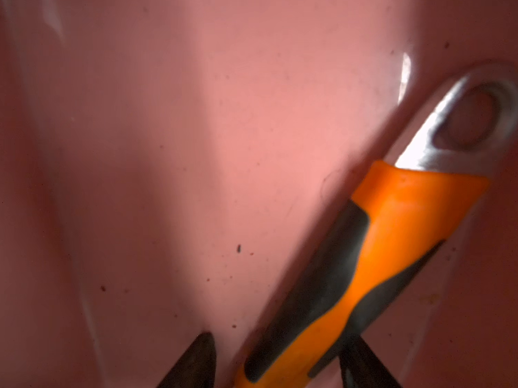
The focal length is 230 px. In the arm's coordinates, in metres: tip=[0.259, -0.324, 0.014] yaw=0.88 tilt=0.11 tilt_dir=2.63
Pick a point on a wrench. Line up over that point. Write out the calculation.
Wrench: at (362, 261)
Where the gripper would land: (278, 341)
Error right in the picture ~ 0.024 m
Error up in the picture ~ 0.045 m
Picture right, in the arm's axes = (cos(yaw), sin(yaw)) = (cos(0.88), sin(0.88)) = (0.637, 0.771)
Picture up, in the arm's axes = (-sin(yaw), cos(yaw)) = (-0.771, 0.637)
Move = error right * picture right + error up * picture up = 0.024 * (0.637, 0.771) + 0.045 * (-0.771, 0.637) = (-0.019, 0.047) m
Target = tip + move = (0.259, -0.324) + (-0.019, 0.047) = (0.240, -0.277) m
Length of the move = sqrt((-0.019)**2 + 0.047**2) = 0.051 m
Lined up already (within 0.02 m)? 0.051 >= 0.02, so no
